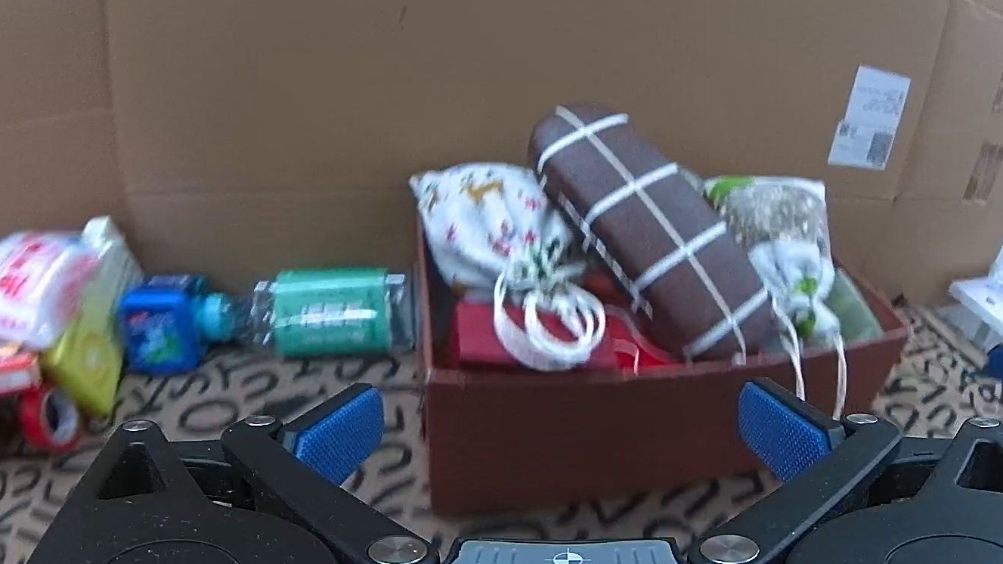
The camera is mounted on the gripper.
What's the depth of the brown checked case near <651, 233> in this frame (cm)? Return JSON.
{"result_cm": 26.4}
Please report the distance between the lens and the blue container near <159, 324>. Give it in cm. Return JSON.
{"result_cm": 30.5}
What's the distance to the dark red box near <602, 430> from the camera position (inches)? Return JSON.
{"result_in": 10.1}
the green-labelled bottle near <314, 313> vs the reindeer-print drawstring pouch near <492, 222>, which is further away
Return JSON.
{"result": "green-labelled bottle"}
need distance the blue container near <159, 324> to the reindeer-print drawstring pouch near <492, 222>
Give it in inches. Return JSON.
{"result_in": 9.7}
